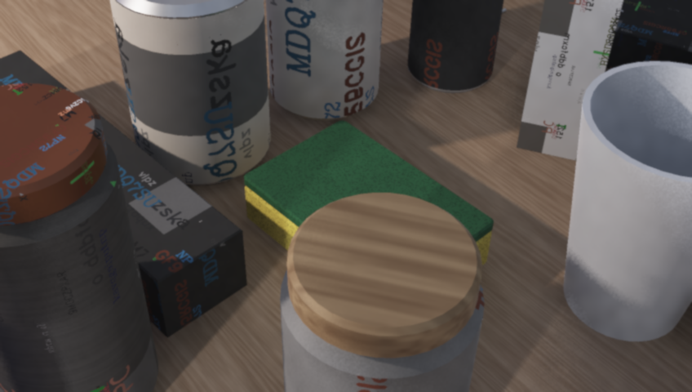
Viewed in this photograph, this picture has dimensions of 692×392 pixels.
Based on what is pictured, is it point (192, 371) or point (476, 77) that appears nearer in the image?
point (192, 371)

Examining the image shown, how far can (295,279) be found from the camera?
0.950 feet

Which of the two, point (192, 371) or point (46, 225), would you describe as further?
point (192, 371)

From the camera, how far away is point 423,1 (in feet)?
1.67

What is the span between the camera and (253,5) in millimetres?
423

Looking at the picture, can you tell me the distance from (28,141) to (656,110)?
0.26m

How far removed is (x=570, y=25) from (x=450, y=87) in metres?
0.10

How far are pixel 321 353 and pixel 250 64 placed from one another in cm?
19.4

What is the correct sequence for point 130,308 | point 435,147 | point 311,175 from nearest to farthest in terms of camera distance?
1. point 130,308
2. point 311,175
3. point 435,147

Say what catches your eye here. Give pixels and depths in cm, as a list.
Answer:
- cup (632, 202): 34.5 cm

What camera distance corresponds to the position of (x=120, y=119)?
1.701 feet

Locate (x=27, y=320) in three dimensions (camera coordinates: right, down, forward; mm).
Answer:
(-109, 42, 304)

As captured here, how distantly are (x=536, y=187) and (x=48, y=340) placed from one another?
0.896 feet

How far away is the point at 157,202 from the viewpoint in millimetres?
412

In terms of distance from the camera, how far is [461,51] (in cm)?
51.8

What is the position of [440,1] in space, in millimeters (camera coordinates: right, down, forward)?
(53, -109, 499)

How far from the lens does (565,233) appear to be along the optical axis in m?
0.46

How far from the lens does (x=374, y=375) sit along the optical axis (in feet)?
0.94
